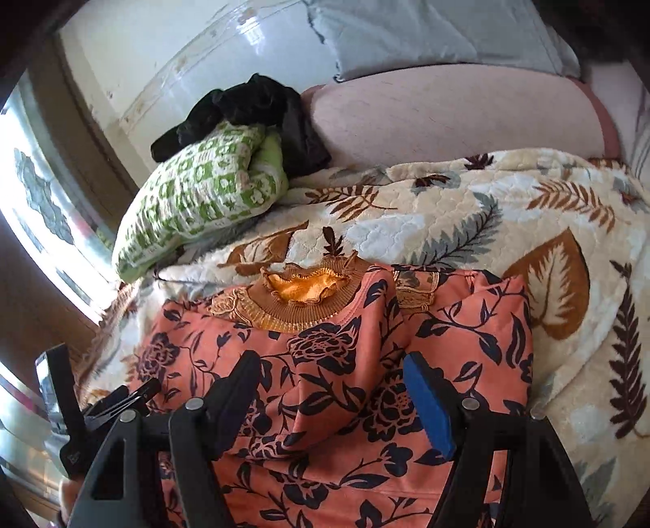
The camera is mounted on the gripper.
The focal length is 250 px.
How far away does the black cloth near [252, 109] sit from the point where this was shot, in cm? 41.5 cm.
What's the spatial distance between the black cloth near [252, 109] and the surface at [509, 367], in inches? 23.4 in.
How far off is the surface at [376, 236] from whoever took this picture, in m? 0.310 m.
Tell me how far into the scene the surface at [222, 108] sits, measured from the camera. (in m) 0.420 m.
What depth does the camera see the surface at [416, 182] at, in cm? 37.7 cm.
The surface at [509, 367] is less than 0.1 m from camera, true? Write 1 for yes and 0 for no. 0
